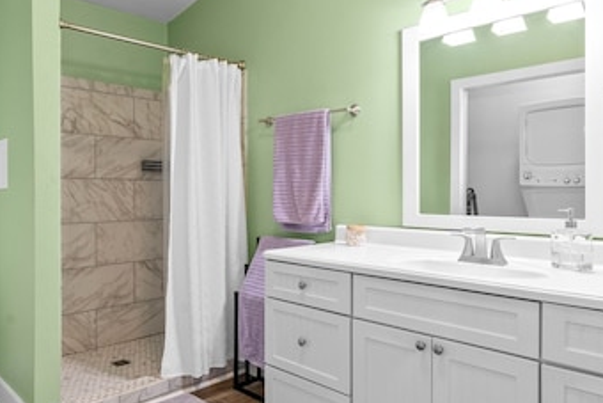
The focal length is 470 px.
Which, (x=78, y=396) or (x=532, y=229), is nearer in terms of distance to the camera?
(x=532, y=229)

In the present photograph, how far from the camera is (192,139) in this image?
2.60 m

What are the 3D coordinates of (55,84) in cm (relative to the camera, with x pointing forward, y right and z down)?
(198, -111, -53)

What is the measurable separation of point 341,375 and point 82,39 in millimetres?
2634

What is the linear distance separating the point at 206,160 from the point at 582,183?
178 centimetres

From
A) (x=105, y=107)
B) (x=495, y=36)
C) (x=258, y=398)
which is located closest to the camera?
(x=495, y=36)

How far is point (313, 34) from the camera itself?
2540 millimetres

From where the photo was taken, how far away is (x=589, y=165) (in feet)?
5.87

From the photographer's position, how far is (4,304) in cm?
226

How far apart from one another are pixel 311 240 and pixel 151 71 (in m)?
1.81

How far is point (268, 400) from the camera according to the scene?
79.1 inches

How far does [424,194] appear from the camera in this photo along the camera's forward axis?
2172 millimetres

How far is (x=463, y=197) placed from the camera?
6.82 feet

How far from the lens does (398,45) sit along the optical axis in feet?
7.27

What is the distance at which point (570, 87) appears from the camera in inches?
72.2

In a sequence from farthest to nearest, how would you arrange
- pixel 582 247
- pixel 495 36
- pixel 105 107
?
pixel 105 107, pixel 495 36, pixel 582 247

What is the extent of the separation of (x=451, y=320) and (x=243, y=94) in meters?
1.90

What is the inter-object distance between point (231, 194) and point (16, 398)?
1512mm

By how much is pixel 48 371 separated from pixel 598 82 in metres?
2.47

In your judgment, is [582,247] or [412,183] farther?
[412,183]

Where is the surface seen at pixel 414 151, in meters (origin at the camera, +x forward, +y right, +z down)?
(2.18, 0.49, -0.23)

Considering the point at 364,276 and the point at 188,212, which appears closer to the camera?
the point at 364,276

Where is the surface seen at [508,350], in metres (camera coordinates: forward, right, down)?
(1.39, 0.56, 0.41)
